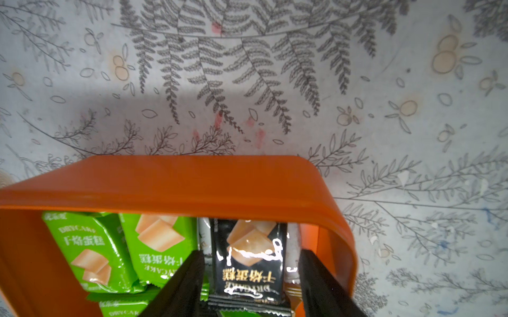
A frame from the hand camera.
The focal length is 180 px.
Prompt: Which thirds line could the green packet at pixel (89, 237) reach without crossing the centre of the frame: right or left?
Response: left

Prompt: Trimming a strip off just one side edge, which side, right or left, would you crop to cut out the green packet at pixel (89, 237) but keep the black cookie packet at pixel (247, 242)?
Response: left

